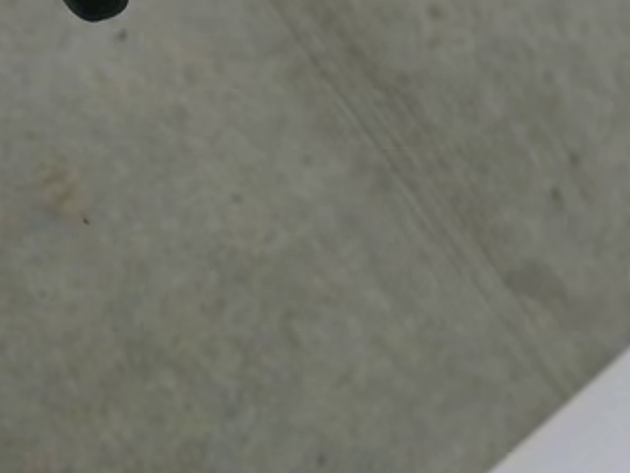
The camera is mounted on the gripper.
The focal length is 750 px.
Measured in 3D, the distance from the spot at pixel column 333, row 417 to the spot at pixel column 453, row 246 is 18 cm.
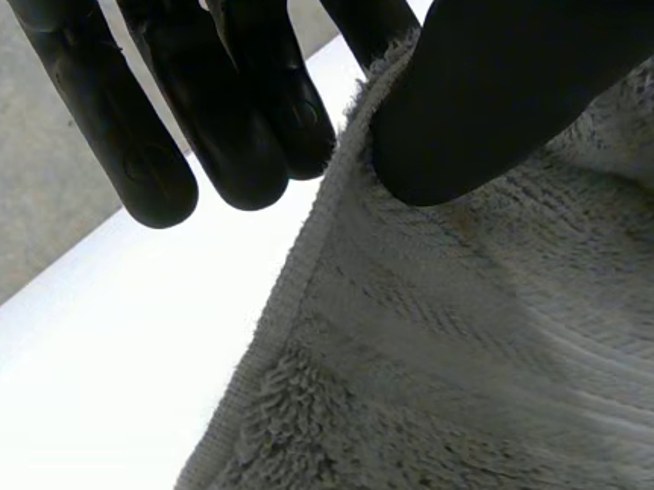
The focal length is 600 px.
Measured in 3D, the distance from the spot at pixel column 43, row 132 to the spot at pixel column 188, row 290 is 31 cm.
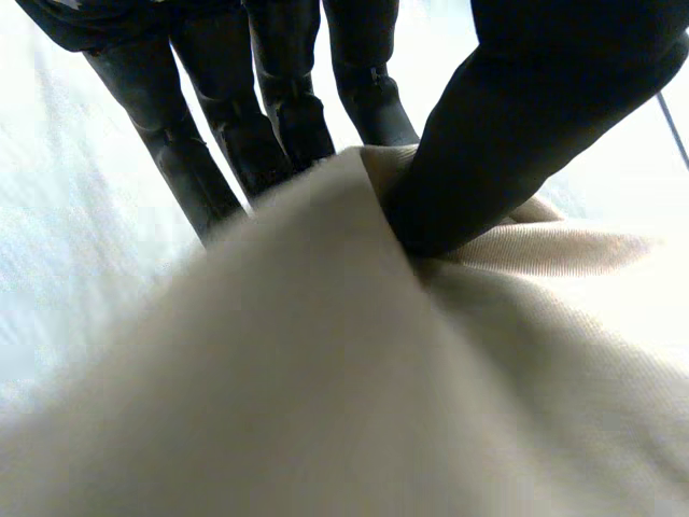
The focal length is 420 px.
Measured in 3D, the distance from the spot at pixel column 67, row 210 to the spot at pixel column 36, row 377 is 20 cm.
